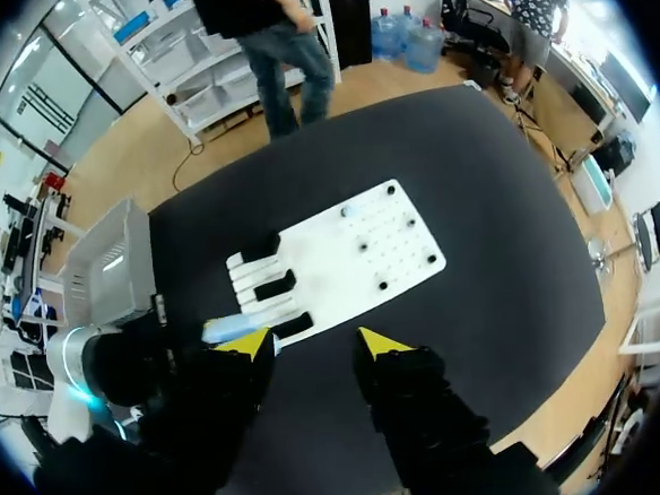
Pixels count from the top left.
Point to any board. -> column 346, row 246
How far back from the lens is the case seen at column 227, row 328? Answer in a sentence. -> The case seen at column 227, row 328 appears at a camera distance of 0.155 m.
